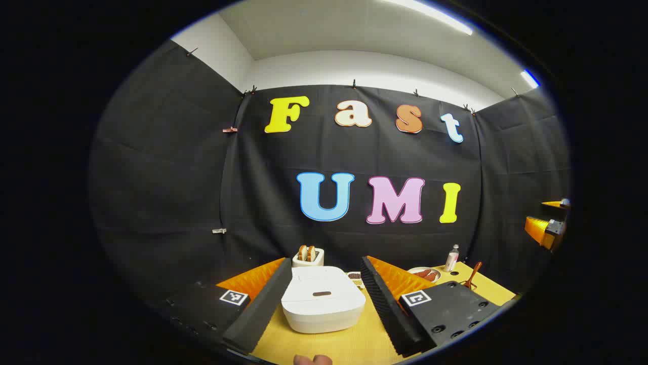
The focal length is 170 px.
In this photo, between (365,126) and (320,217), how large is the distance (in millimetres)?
672

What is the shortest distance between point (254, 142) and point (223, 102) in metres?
0.45

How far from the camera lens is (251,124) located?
945mm

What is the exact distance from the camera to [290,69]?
1.03 m

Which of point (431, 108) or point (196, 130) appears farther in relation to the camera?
point (431, 108)

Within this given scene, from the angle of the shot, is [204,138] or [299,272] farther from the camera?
[204,138]

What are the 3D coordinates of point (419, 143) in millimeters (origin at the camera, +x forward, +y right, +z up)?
(845, 585, 301)

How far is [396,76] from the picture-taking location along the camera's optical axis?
97.7cm

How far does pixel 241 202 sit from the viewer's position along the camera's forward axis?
0.91 m

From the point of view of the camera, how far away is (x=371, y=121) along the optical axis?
0.92m

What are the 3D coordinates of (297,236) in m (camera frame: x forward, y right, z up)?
(0.894, -0.160, -0.337)

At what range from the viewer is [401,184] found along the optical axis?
844 millimetres

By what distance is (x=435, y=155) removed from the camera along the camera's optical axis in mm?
820

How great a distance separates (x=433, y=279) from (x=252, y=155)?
1312 mm

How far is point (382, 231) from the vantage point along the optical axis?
2.752 ft

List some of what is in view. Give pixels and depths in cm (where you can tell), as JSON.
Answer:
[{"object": "yellow table", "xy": [354, 344]}, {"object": "wooden spoon", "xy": [476, 268]}, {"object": "plate", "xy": [437, 278], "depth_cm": 54.8}, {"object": "toaster", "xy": [307, 257], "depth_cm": 66.6}, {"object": "small bottle", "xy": [452, 258], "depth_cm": 58.9}, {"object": "white rice cooker", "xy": [322, 299]}]

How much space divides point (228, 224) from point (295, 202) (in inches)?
18.98
